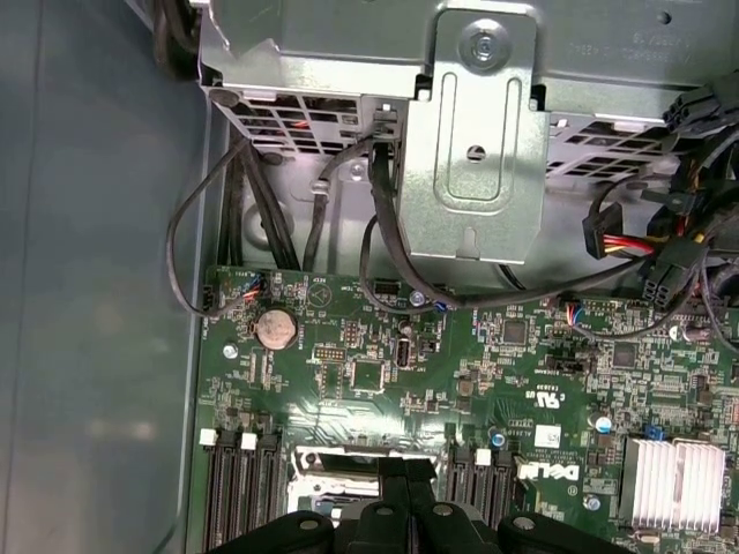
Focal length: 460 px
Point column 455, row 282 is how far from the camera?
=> 24.6 cm
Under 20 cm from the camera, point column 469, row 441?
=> no
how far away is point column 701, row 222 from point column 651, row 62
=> 5.7 cm
